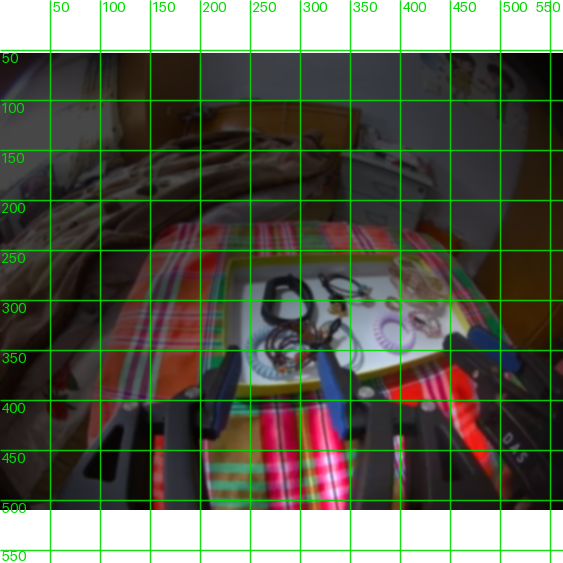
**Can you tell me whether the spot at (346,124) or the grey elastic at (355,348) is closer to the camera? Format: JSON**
{"answer": "grey elastic at (355,348)"}

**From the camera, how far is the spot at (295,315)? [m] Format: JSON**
{"answer_m": 0.229}

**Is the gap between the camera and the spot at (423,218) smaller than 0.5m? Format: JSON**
{"answer": false}

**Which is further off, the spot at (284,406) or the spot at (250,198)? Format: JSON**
{"answer": "spot at (250,198)"}

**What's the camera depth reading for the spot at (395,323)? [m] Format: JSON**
{"answer_m": 0.226}

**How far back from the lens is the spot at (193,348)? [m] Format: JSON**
{"answer_m": 0.195}

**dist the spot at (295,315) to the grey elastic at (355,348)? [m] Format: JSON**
{"answer_m": 0.073}

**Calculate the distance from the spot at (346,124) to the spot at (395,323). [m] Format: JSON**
{"answer_m": 1.226}

